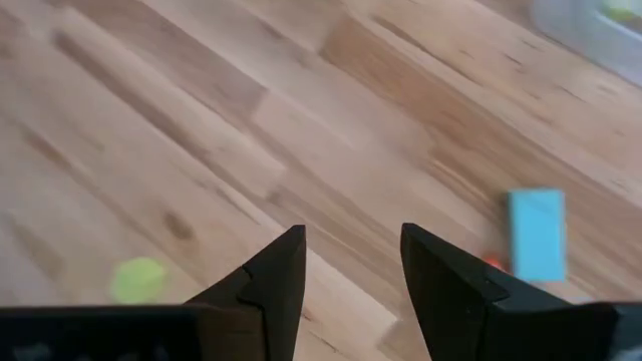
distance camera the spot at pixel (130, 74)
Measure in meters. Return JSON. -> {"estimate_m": 0.307}
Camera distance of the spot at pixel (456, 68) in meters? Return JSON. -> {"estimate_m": 0.236}
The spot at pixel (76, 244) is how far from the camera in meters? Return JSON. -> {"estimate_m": 0.337}
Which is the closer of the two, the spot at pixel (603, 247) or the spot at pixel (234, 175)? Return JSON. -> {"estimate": "spot at pixel (603, 247)"}
